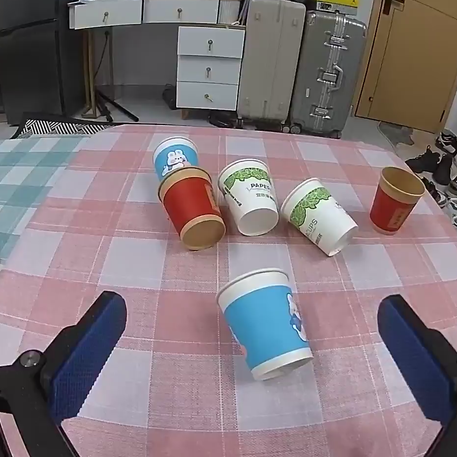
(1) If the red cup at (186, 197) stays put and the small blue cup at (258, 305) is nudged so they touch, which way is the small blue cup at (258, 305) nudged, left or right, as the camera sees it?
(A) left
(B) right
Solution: A
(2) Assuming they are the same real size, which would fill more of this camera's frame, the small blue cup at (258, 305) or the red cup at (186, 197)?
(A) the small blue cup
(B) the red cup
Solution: A
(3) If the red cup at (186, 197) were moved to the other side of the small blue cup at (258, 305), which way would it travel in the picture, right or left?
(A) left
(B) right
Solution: B
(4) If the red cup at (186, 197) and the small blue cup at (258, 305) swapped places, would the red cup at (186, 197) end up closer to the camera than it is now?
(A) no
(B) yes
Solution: B
